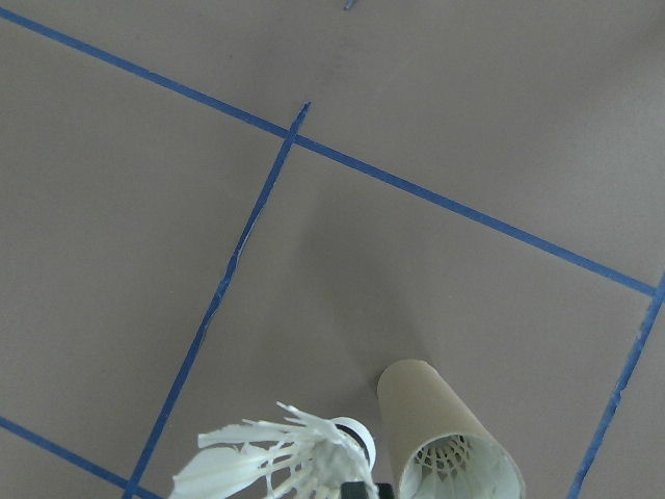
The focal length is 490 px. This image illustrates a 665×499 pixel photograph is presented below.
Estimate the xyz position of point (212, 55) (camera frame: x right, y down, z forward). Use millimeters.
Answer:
(-126, -214, 515)

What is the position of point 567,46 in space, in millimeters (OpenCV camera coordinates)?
(239, -215, 495)

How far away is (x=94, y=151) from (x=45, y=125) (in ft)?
0.20

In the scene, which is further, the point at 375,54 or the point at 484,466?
the point at 375,54

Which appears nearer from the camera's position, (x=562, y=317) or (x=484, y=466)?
(x=484, y=466)

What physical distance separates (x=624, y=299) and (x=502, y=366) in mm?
136

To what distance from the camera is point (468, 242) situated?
490 mm

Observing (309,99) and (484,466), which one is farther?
(309,99)

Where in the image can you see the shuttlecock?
(278, 464)

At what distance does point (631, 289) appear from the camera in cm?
47.8

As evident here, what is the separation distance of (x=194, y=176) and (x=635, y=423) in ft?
1.65

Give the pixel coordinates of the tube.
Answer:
(444, 441)

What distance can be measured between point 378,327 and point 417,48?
0.29 m

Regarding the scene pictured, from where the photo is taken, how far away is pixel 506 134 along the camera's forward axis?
493mm

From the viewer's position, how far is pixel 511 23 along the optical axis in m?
0.50

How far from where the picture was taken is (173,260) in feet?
1.66

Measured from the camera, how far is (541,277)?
0.48 metres

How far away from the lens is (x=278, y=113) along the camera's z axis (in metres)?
0.51

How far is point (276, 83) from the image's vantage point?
510mm
